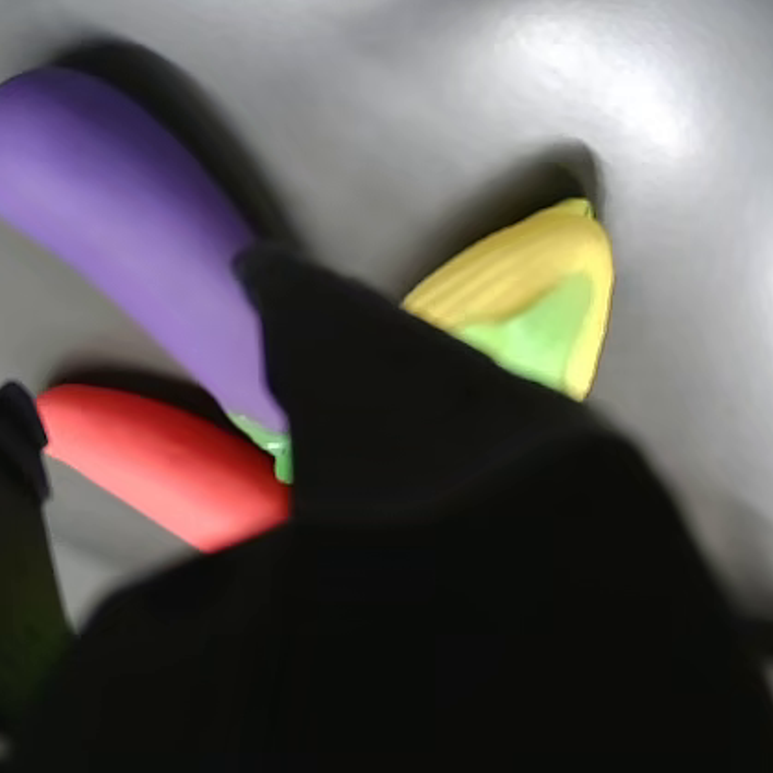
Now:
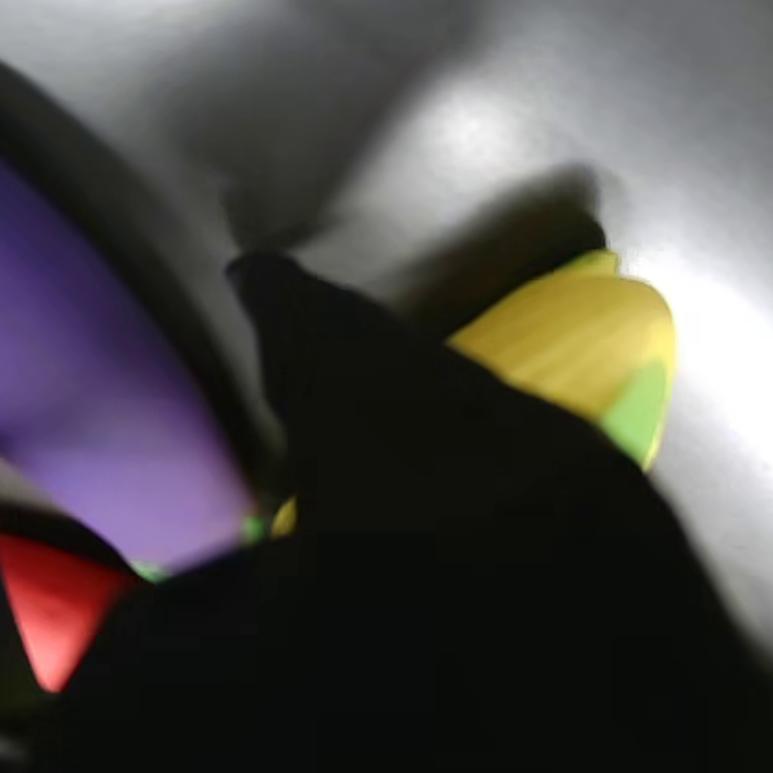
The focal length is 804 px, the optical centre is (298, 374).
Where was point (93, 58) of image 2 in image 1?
[223, 53]
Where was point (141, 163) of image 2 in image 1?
[257, 124]
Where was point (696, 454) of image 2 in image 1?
[689, 381]
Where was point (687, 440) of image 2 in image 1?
[678, 366]
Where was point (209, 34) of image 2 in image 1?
[299, 41]
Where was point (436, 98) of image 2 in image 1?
[452, 87]
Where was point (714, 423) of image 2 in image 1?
[701, 354]
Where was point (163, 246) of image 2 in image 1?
[273, 182]
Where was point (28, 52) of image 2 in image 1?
[180, 47]
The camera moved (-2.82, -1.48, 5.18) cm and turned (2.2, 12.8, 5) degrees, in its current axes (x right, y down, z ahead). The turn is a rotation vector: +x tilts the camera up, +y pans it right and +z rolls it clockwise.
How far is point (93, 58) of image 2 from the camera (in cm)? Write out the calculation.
In image 1: (223, 53)
Lens distortion: too large to triangulate
Estimated depth ≈ 10.6 cm
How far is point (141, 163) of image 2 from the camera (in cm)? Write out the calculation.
In image 1: (257, 124)
Lens distortion: too large to triangulate
Estimated depth ≈ 11.8 cm
